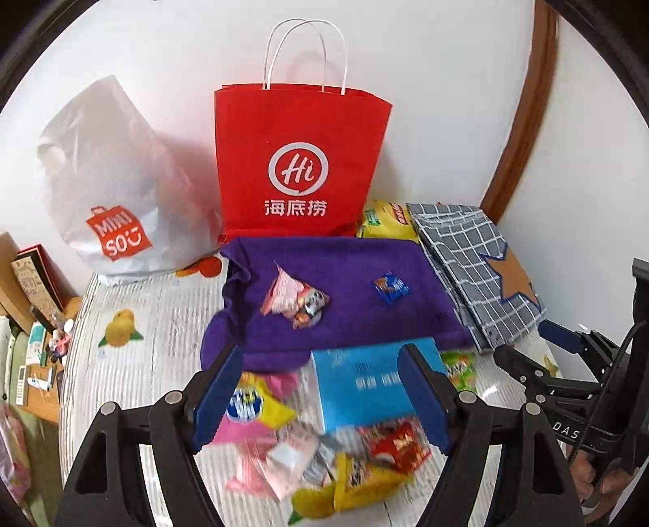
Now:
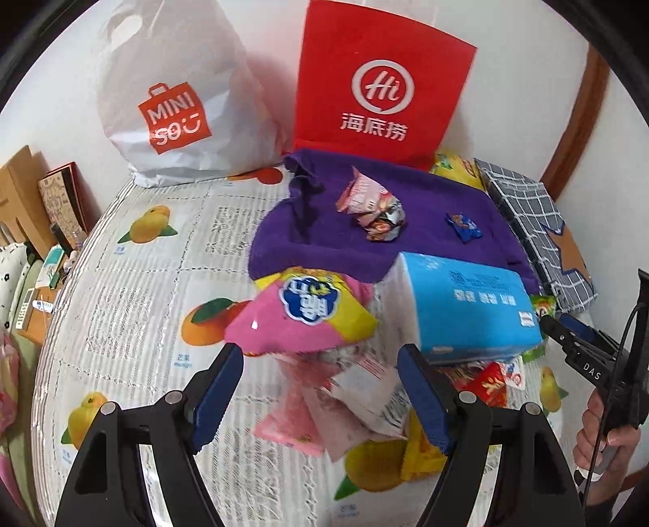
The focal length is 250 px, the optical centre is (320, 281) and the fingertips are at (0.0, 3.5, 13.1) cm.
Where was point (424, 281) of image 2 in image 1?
[328, 378]
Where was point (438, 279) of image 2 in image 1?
[341, 373]
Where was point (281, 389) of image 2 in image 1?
[238, 459]
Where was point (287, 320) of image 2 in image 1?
[230, 422]
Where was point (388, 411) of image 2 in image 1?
[310, 470]
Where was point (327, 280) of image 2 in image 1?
[253, 389]
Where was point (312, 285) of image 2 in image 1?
[243, 395]
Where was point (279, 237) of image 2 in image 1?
[220, 345]
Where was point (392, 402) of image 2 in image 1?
[312, 463]
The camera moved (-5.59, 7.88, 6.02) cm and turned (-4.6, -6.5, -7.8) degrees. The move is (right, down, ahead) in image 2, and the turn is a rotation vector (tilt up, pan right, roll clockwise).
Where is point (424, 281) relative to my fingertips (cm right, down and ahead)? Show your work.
Match in image 1: (328, 378)
Lens distortion: too large to triangulate
Depth ~ 18.0 cm
Right of the camera ~ 8.0 cm
Down from the camera ~ -0.1 cm
From the fingertips = (right, down, depth) - fingertips = (8.0, -0.1, 18.0) - (0.0, 3.5, 13.1) = (8.0, -3.6, 4.9) cm
Is that point where the fingertips would close? no
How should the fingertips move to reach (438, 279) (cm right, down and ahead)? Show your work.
Match in image 1: (341, 373)
Lens distortion: too large to triangulate
Depth ~ 18.2 cm
Right of the camera ~ 9.3 cm
Down from the camera ~ -0.2 cm
From the fingertips = (right, down, depth) - fingertips = (9.3, -0.2, 18.2) - (0.0, 3.5, 13.1) = (9.3, -3.7, 5.1) cm
Is that point where the fingertips would close? no
